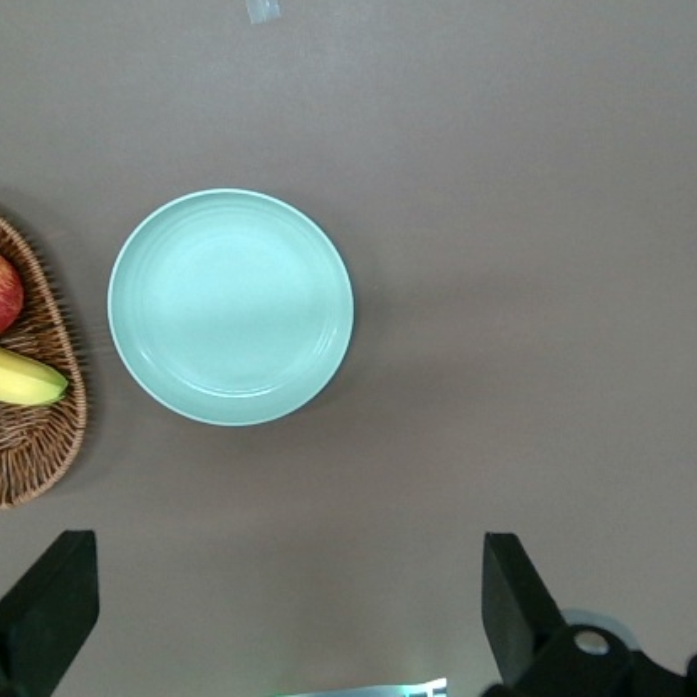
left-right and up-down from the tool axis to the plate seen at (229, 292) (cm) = 7.7 to the left, 3.5 up
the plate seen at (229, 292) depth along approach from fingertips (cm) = 38.7
